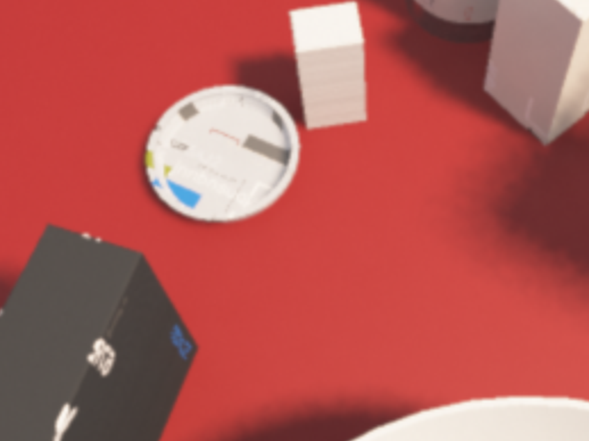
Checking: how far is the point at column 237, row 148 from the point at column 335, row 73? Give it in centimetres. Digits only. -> 5.7
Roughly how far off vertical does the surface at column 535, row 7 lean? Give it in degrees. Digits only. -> 0
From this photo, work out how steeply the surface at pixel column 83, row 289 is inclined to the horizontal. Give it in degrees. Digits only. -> 0
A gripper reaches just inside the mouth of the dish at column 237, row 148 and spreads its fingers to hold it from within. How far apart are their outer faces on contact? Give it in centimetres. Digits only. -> 5.6
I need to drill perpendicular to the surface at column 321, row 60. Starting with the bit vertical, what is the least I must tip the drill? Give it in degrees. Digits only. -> 89
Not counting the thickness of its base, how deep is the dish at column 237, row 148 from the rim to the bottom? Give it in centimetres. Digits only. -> 0.8
